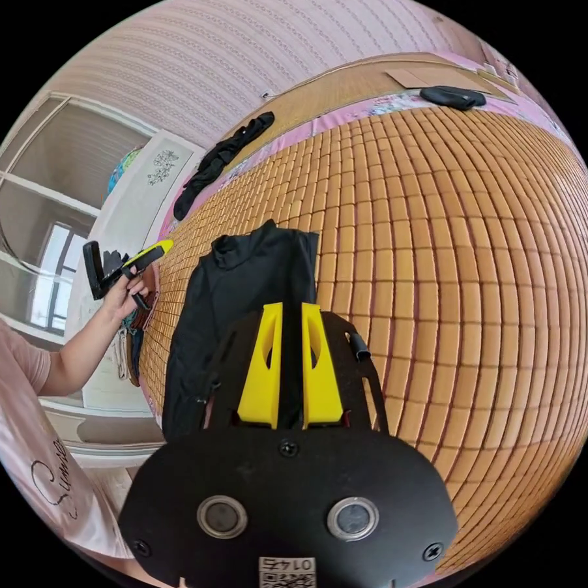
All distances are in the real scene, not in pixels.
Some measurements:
Input: How far are point (341, 283) and point (388, 219) from each other?
Output: 4.1 inches
Input: Depth reading at point (388, 219)?
Output: 8.1 inches
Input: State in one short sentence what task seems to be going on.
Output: Someone seems to be using hand-held grippers to fold or arrange a garment laid out flat.
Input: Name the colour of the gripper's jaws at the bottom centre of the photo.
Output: Bright yellow
Input: From point (385, 291), how far is the spot at (236, 292)?
Output: 10.3 inches
Input: depth check: the spot at (236, 292) beyond point (165, 346)? (Y/N)
Output: N
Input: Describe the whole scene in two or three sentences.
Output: A fisheye view shows a black garment spread on a bed covered with a tan mat made of small rectangular tiles, with other dark items lying near the far edge. A gripper with yellow jaws is in the foreground, and a person in a pale pink top holds a similar black and yellow device on the left. The room has patterned pale wallpaper, and there is a white-framed glass panel on the left.
